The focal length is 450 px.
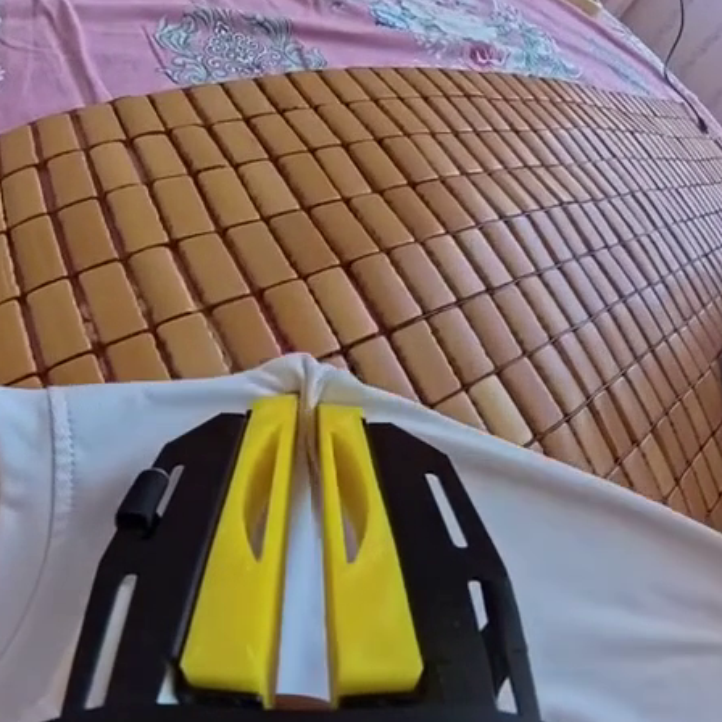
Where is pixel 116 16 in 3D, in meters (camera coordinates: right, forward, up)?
(-0.170, 0.248, 0.259)

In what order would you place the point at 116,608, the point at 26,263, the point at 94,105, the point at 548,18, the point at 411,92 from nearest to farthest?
the point at 116,608 < the point at 26,263 < the point at 94,105 < the point at 411,92 < the point at 548,18

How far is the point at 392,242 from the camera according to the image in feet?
0.742

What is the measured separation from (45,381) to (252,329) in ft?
0.276

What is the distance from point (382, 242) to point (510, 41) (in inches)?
14.89

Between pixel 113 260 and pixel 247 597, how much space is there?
160 mm

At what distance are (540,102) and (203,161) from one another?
0.320 m

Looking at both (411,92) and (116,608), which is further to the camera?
(411,92)

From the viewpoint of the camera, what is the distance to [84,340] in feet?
0.505

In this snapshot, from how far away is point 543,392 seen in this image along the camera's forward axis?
0.729 ft

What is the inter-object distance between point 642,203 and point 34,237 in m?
0.446

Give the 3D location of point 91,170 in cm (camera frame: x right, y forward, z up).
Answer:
(-12.9, 18.7, 9.7)

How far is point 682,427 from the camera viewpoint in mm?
257

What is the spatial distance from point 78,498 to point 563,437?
0.216 metres

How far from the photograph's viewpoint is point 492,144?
0.993 feet

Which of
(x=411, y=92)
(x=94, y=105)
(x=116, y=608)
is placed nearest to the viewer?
(x=116, y=608)

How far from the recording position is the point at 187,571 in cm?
6.7

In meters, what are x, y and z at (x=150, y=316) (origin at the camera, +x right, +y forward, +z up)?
(-0.083, 0.167, 0.019)

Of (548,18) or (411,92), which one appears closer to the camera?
(411,92)

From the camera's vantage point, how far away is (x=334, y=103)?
263mm

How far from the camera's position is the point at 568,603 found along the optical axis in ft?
0.605

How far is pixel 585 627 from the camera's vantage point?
0.597ft

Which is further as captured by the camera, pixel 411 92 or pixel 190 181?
pixel 411 92
